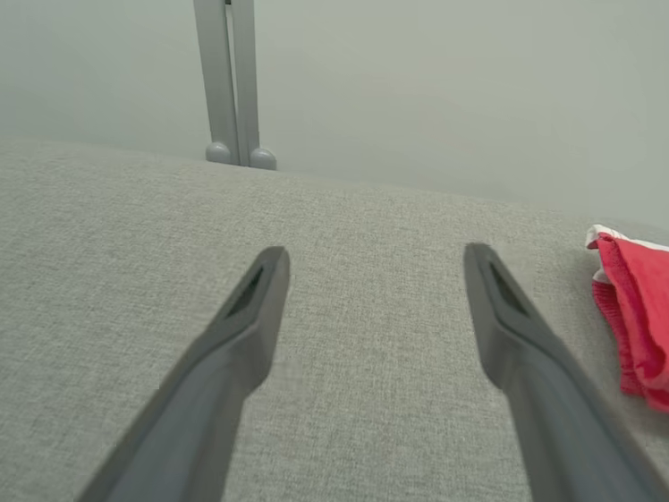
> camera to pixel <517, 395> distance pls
Approx. 8 centimeters
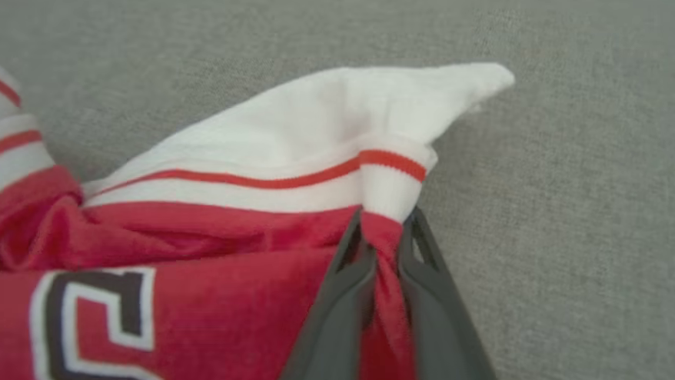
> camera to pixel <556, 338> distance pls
Approx. 11 centimeters
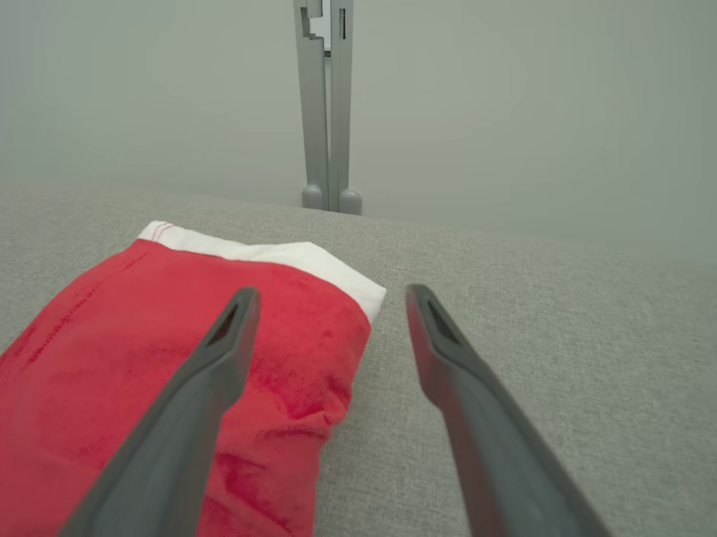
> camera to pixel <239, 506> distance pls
Approx. 11 centimeters
